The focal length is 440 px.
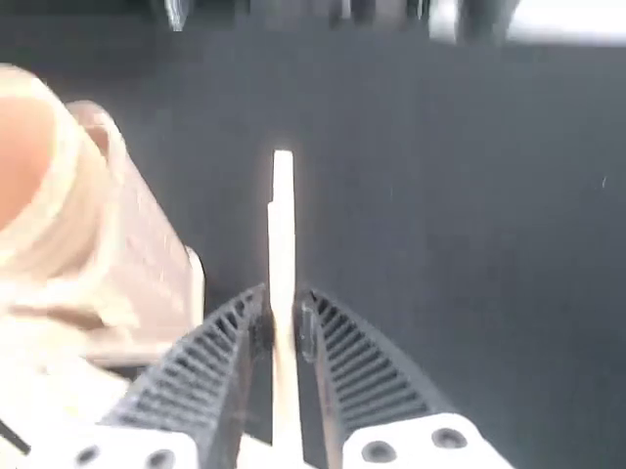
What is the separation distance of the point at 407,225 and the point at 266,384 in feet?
0.495

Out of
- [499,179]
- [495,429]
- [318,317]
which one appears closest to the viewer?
[318,317]

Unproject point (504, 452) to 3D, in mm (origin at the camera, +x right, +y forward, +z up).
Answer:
(122, 276, -139)

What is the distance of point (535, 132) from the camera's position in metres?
0.361

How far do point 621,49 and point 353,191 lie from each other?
28.1 cm

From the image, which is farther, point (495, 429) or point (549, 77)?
point (549, 77)

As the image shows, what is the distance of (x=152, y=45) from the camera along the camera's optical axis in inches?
15.51

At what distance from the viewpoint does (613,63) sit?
0.387 metres

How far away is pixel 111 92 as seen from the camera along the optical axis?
0.376m

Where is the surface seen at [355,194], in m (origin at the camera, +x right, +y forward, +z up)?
(0.037, 0.341, 0.025)

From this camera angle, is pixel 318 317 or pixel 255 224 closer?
pixel 318 317

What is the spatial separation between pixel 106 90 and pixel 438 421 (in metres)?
0.386

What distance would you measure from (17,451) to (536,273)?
362mm

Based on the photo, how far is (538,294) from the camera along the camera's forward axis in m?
0.312

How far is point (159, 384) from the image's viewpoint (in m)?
0.089

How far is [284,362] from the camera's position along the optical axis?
5.43 inches

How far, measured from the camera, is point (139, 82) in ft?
1.244

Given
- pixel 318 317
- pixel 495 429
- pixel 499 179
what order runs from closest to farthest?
pixel 318 317
pixel 495 429
pixel 499 179

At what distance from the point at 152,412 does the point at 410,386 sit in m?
0.049

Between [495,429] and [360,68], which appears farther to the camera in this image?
[360,68]

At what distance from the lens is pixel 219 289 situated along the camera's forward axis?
313 millimetres

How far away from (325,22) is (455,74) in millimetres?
125

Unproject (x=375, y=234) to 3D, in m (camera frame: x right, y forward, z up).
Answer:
(0.050, 0.329, -0.005)
